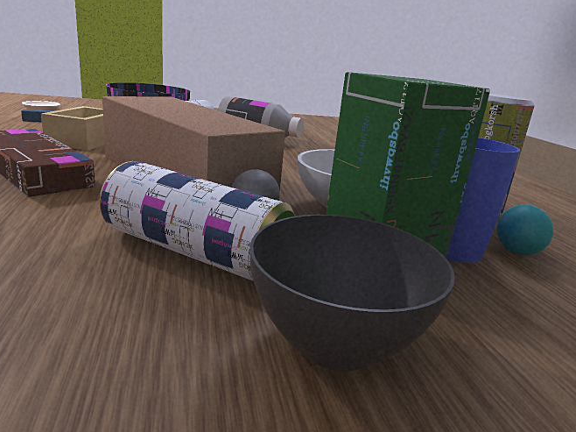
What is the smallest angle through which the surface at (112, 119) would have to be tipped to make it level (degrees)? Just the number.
90
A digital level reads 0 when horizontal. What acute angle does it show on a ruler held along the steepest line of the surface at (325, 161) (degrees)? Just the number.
71
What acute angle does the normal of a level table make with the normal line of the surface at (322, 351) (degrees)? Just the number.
60
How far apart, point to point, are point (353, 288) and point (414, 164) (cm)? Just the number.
8
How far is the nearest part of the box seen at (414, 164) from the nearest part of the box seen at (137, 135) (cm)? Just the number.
10
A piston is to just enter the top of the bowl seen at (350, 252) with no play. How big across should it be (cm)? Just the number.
10
